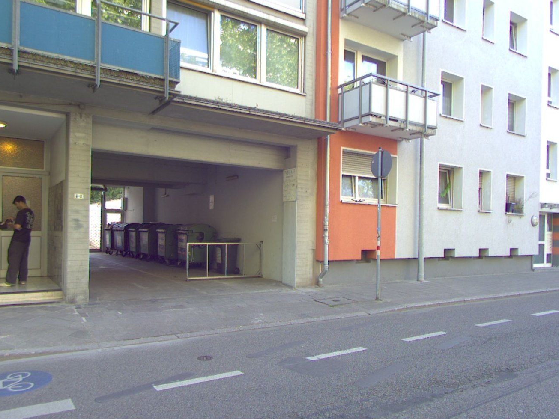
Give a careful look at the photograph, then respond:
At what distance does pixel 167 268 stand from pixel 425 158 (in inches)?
328

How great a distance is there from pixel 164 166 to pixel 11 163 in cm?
537

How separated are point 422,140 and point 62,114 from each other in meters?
9.95

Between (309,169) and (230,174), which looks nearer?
(309,169)

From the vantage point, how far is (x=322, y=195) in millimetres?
10639

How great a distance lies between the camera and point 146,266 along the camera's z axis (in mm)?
12769

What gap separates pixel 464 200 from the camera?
1434 centimetres

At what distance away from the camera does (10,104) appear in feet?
23.0

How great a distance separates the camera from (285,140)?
10.3m

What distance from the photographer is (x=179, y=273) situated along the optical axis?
37.2 ft

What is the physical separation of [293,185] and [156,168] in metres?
5.44

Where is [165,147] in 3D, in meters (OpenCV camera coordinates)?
(-2.48, -1.30, 8.99)

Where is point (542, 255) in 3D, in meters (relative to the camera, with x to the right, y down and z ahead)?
(10.64, 1.83, 18.44)

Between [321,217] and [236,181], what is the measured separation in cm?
349

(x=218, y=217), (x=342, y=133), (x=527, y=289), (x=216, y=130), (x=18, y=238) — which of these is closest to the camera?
(x=18, y=238)

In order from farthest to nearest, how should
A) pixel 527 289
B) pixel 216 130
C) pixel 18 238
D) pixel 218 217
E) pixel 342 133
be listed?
pixel 218 217 > pixel 527 289 > pixel 342 133 > pixel 216 130 > pixel 18 238

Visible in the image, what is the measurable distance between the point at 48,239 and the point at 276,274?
5684 mm

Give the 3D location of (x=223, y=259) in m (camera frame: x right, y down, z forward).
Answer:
(-1.67, 1.42, 12.34)

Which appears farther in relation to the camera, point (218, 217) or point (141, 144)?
point (218, 217)

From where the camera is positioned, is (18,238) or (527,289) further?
(527,289)

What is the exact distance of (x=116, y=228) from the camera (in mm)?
18056

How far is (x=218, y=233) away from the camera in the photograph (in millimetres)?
12845

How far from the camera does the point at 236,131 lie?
31.2 ft
